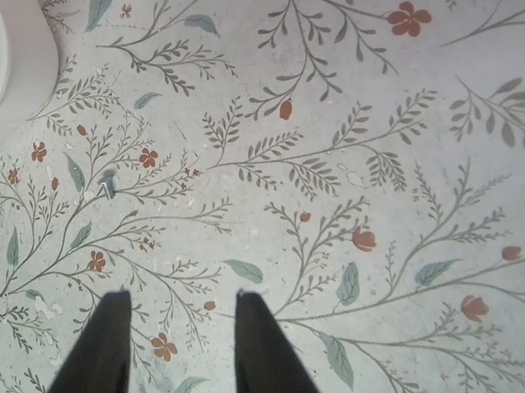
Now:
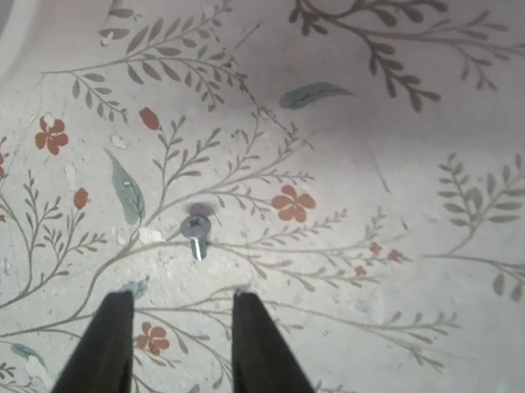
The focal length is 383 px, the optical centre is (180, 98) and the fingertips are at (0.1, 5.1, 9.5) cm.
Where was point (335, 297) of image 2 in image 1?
[176, 205]
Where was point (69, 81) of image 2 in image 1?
[44, 120]
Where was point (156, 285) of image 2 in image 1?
[95, 225]
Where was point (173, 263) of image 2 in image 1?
[101, 209]
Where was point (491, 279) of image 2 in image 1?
[237, 172]
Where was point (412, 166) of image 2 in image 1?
[192, 123]
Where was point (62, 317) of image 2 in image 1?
[51, 262]
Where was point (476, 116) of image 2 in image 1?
[210, 92]
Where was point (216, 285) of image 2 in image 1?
[122, 216]
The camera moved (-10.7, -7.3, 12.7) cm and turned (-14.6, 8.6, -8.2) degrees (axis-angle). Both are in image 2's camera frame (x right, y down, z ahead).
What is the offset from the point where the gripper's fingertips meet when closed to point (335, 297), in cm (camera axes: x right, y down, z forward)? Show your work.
Same point in image 1: (176, 205)
Lens distortion: small
Without the rotation = (176, 205) rotated by (14.6, -8.6, 8.2) degrees = (111, 100)
Parallax in x = 111 - 335 = -224 px
Pixels from centre = 111 - 180 = -69 px
Depth = (focal length · move right - pixels from centre · move ahead) / parallax = (383 · (-10.7) - (-69) · 12.7) / (-224) = (-4098.1 - (-876.3)) / (-224) = -3221.8 / (-224) = 14.4 cm
Right of the camera ≈ 5.8 cm
Down from the camera ≈ 7.0 cm
Offset = (right, down, depth) - fingertips = (5.8, 7.0, 14.4) - (0.1, 5.1, 9.5) = (5.7, 1.9, 4.9) cm
Would the fingertips close on that exact spot? no
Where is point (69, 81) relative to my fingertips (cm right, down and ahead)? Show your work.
Same point in image 1: (44, 120)
Lens distortion: small
Without the rotation = (44, 120) rotated by (14.6, -8.6, 8.2) degrees = (-24, -7)
Parallax in x = -24 - 69 = -93 px
Pixels from centre = -24 - 180 = -204 px
Depth = (focal length · move right - pixels from centre · move ahead) / parallax = (383 · (-10.7) - (-204) · 12.7) / (-93) = (-4098.1 - (-2590.8)) / (-93) = -1507.3 / (-93) = 16.2 cm
Right of the camera = (x - centre x) · depth / focal length = (69 - 180) · 16.2 / 383 = -4.7 cm
Down from the camera = (y - centre y) · depth / focal length = (81 - 98) · 16.2 / 383 = -0.7 cm
Offset = (right, down, depth) - fingertips = (-4.7, -0.7, 16.2) - (0.1, 5.1, 9.5) = (-4.8, -5.8, 6.7) cm
Would the fingertips close on that exact spot? no
